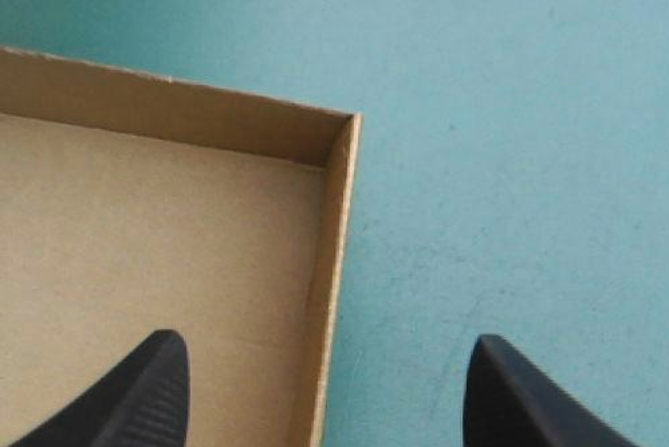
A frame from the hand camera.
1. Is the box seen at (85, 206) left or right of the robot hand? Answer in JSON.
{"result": "left"}
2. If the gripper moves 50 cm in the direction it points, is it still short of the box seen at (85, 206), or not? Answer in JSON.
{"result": false}
